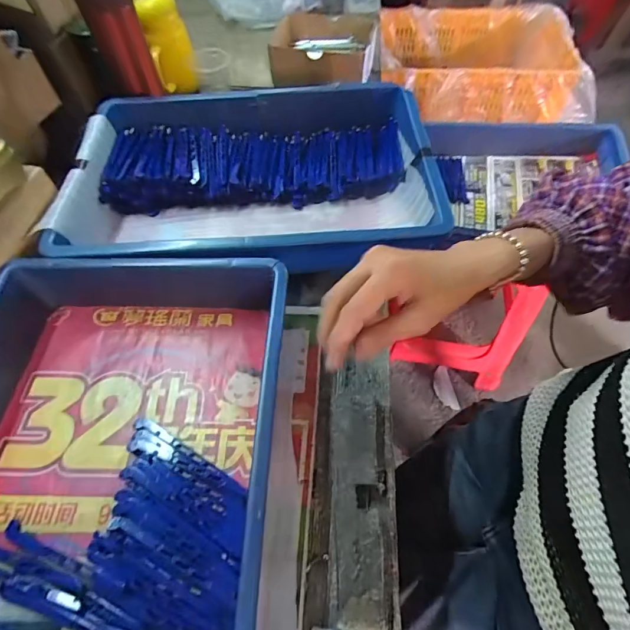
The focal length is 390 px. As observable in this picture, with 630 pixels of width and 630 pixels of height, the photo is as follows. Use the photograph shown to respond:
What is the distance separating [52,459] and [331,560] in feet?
0.875

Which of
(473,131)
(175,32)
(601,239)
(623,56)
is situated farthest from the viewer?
(623,56)

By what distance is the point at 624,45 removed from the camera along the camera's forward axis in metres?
1.614

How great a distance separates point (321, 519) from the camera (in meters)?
0.334

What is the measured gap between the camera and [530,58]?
1.061 meters

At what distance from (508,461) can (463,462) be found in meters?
0.049

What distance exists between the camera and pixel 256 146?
21.54 inches

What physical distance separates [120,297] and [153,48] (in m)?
0.386

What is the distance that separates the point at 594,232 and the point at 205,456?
1.257 feet

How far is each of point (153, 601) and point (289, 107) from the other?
568 mm

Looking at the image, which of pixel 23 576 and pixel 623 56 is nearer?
pixel 23 576

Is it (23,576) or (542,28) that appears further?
(542,28)

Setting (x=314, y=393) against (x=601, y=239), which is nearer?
(x=601, y=239)

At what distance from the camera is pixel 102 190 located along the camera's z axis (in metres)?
0.481

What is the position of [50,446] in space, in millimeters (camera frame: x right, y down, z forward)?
(-247, 123, 362)

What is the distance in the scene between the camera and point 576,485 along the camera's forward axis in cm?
29.5

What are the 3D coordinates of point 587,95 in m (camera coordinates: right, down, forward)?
(0.647, -0.521, 0.917)

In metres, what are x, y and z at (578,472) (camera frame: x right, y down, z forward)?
(0.201, 0.120, 0.295)

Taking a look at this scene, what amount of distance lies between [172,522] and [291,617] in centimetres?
11.8

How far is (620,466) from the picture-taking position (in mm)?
254

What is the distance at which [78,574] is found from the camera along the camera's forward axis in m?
0.302

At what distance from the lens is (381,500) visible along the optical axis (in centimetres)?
34.1

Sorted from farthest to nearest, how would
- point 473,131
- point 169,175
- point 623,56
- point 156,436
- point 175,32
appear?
1. point 623,56
2. point 473,131
3. point 175,32
4. point 169,175
5. point 156,436
